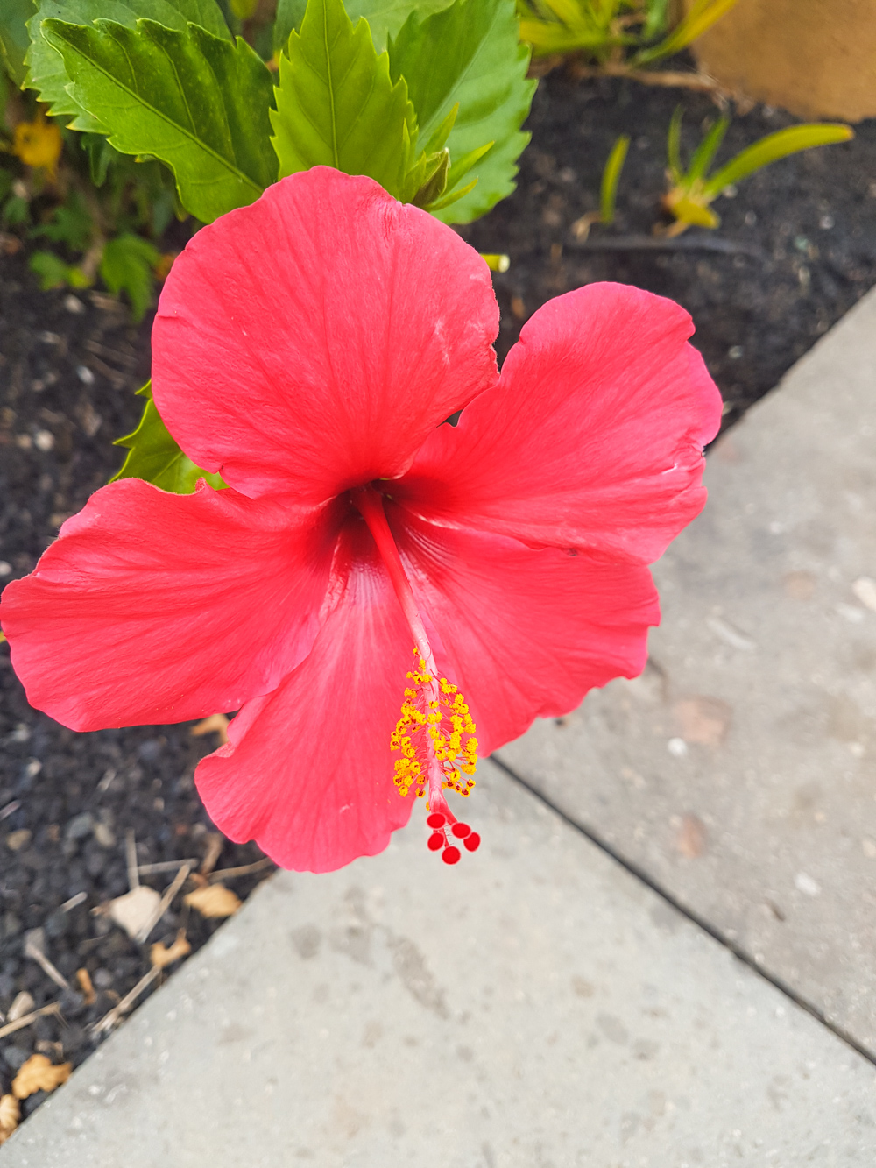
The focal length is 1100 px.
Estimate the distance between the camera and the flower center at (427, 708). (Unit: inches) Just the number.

7.7

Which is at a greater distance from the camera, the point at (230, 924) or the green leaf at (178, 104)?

point at (230, 924)

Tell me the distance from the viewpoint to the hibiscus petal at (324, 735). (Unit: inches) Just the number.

8.0

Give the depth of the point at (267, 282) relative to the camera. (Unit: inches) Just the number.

6.4

